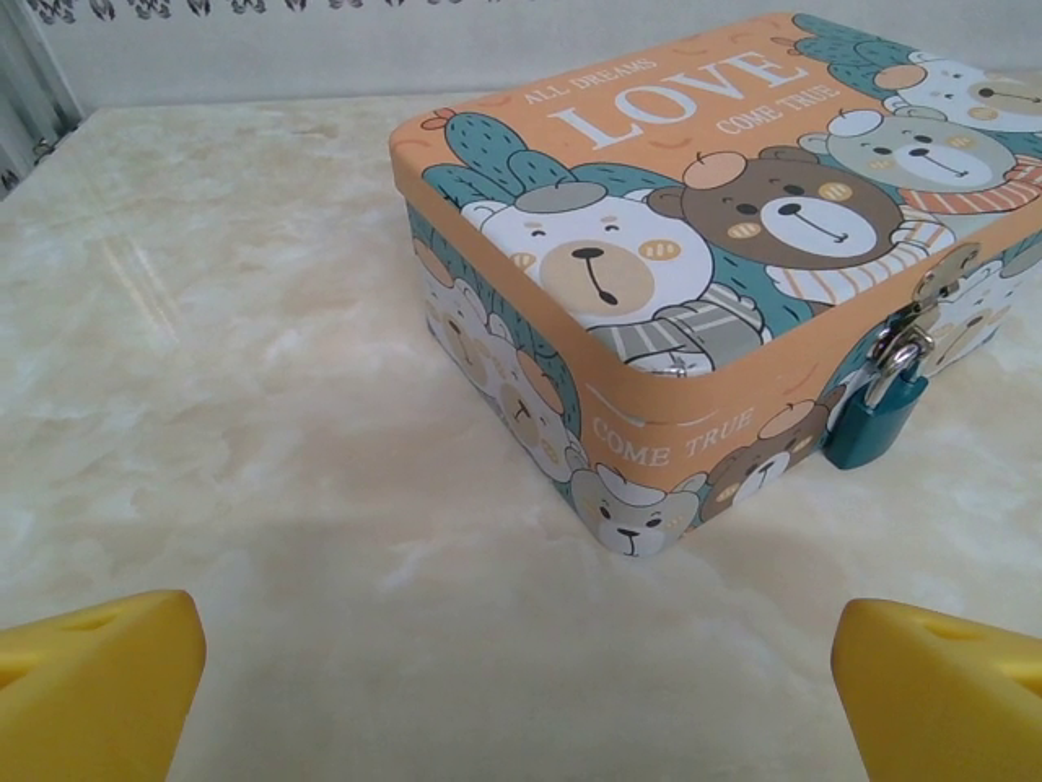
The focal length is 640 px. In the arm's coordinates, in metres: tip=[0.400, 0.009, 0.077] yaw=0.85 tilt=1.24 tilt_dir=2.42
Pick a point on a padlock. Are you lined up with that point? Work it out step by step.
Padlock: at (876, 411)
Going straight down, the gripper lands at: (520, 760)
Error right in the image: about 0.096 m
Error up in the image: about 0.077 m
Image right, in the arm's axes = (cos(yaw), sin(yaw)) = (cos(0.85), sin(0.85)) = (0.660, 0.751)
Image up, in the arm's axes = (-sin(yaw), cos(yaw)) = (-0.751, 0.660)
Move = error right * image right + error up * image up = 0.096 * (0.660, 0.751) + 0.077 * (-0.751, 0.660) = (0.006, 0.123) m
Target = tip + move = (0.400, 0.009) + (0.006, 0.123) = (0.406, 0.132) m
Distance to move = sqrt(0.006^2 + 0.123^2) = 0.123 m
Lined up (within 0.02 m)? 0.123 >= 0.02, so no
